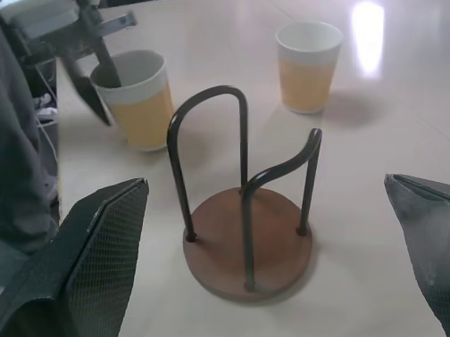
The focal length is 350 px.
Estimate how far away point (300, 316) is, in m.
0.248
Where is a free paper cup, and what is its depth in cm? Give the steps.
Position in the image: (300, 78)
Endpoints: (279, 68), (335, 68)
Size in the image = 335 - 279 = 56 px
Actual size ≈ 6.0 cm
Depth = focal length * actual size / size in the image = 350 * 6.0 / 56 = 37.5 cm
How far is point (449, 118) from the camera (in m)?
0.401
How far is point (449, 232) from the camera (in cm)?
7.4
